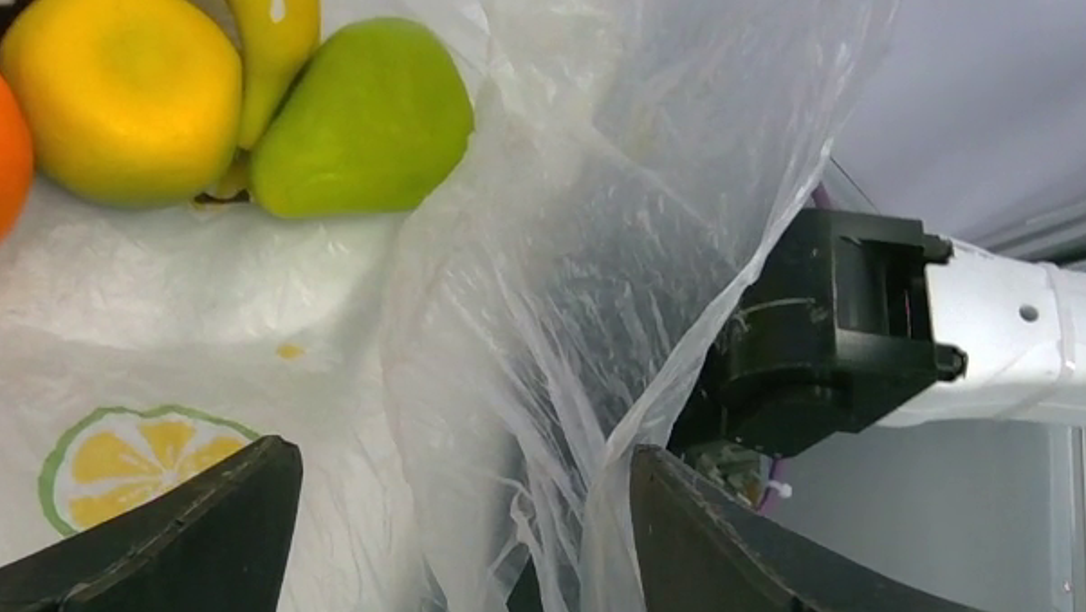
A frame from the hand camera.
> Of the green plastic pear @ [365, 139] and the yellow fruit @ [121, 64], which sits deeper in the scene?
the green plastic pear
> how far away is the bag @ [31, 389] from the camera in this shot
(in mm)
236 mm
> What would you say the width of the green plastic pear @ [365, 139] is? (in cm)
6.4 cm
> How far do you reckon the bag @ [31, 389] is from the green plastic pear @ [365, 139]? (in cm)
14.2 cm
